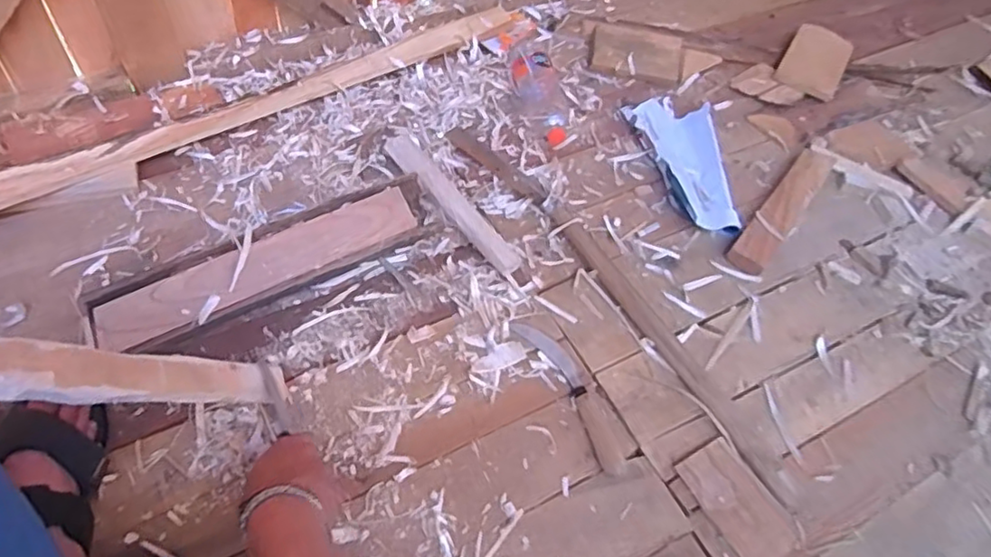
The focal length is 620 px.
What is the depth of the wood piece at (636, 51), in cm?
109.7
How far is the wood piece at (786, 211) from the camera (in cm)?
90.1
